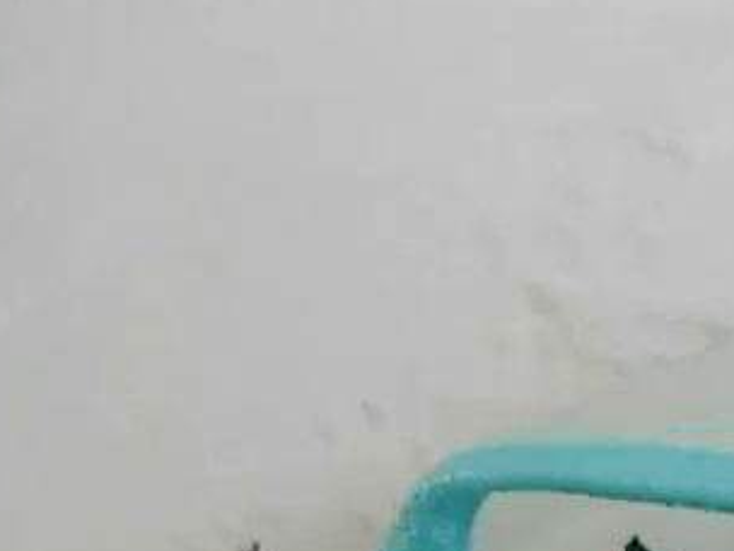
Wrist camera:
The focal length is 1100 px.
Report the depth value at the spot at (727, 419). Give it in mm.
~296 mm
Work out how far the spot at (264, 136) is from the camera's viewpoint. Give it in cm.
~32.3 cm
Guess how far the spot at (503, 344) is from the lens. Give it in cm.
~30.7 cm
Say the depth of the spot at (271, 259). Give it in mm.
~320 mm
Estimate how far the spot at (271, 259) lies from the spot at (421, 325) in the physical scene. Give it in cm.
~4.8 cm
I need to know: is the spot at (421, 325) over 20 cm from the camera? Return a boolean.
true
